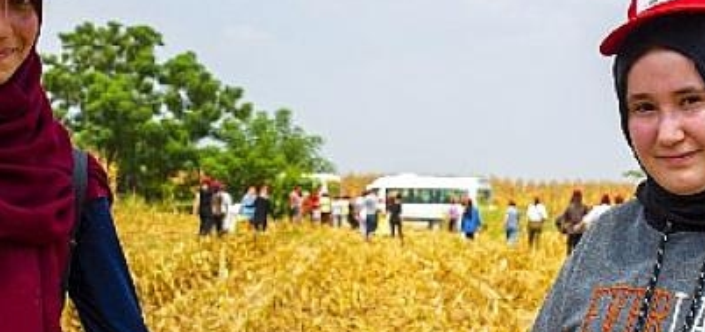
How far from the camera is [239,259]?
663 inches

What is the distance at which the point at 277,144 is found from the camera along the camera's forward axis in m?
57.7

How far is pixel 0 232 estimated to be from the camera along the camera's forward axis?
2033 mm

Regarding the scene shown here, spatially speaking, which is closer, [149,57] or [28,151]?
[28,151]

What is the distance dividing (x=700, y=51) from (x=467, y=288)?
11482 mm

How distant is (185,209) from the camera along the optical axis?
49.9m

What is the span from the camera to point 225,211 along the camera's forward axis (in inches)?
892

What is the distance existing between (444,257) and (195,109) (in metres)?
38.5

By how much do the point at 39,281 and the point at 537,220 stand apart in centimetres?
2350

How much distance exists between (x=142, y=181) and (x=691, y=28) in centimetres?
5181

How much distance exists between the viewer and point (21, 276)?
6.82 feet

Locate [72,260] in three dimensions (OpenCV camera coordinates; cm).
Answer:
(-60, 20, 240)

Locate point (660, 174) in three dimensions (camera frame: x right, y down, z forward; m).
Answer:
(0.61, 0.02, 2.22)

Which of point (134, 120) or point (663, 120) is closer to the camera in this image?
point (663, 120)

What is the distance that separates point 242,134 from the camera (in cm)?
5624

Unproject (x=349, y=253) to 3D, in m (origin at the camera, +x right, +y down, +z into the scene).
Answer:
(-0.04, 1.53, 19.53)

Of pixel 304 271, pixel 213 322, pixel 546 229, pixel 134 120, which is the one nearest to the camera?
pixel 213 322

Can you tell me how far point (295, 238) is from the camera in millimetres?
25448

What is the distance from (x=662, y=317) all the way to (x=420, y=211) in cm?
5149

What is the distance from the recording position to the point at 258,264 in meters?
16.8

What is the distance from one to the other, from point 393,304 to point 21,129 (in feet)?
32.9

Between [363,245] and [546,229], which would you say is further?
[546,229]

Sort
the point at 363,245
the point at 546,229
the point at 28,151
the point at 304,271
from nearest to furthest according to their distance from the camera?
the point at 28,151, the point at 304,271, the point at 363,245, the point at 546,229
